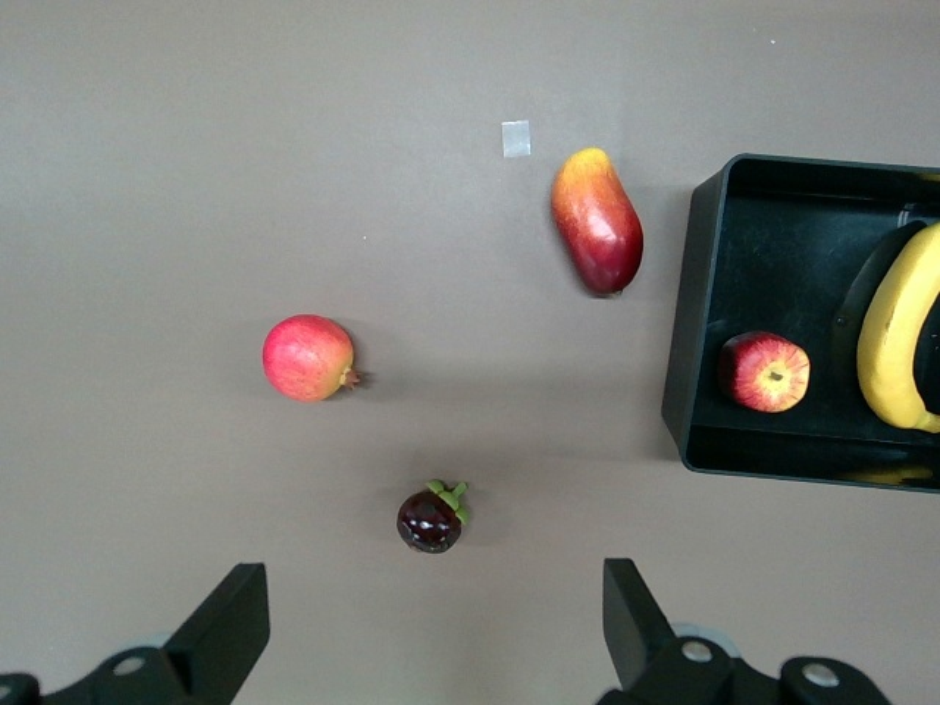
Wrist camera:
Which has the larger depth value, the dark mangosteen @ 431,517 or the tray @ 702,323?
dark mangosteen

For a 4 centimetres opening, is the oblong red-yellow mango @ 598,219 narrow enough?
Nope.

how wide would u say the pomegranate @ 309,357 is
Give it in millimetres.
78

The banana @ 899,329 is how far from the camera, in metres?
0.474

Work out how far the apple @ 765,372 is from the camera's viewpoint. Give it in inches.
18.1

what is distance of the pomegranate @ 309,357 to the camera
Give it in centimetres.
47.7

